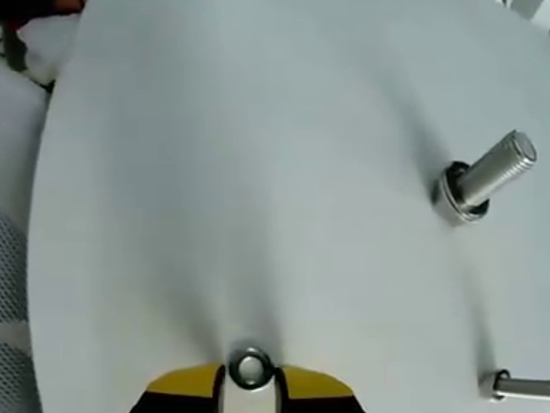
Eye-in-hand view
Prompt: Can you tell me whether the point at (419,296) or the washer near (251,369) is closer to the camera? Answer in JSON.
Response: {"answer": "washer near (251,369)"}

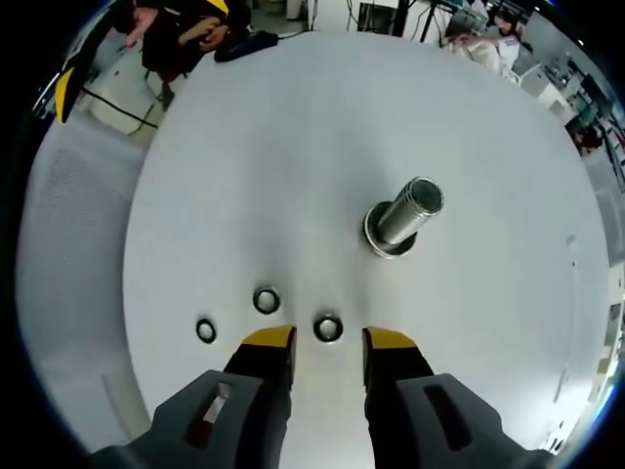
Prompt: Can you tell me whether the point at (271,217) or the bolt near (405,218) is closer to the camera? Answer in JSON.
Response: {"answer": "bolt near (405,218)"}

